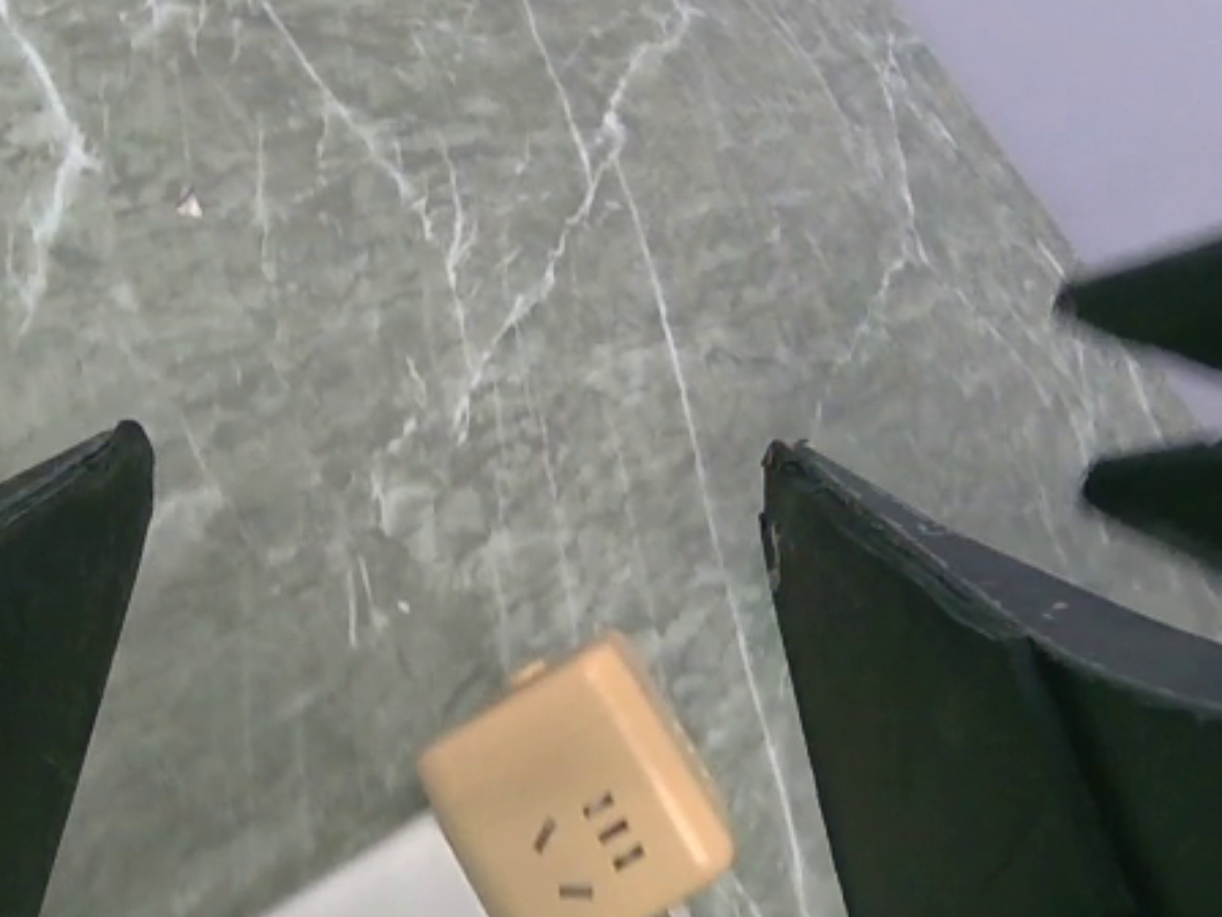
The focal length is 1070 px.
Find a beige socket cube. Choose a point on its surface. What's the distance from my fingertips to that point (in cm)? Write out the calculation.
Where the fingertips would meet: at (453, 461), depth ~ 14.9 cm
Beige socket cube: at (574, 798), depth ~ 24.2 cm
Forward = object depth - fingertip depth = 24.2 - 14.9 = 9.3 cm
Right of the fingertips ~ 2.4 cm
Down from the fingertips ~ 8.8 cm
Straight-line distance = sqrt(forward**2 + right**2 + down**2) = sqrt(9.3**2 + 2.4**2 + 8.8**2) = 13.0 cm
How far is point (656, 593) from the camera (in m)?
0.396
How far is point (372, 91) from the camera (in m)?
0.459
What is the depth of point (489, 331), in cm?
42.2
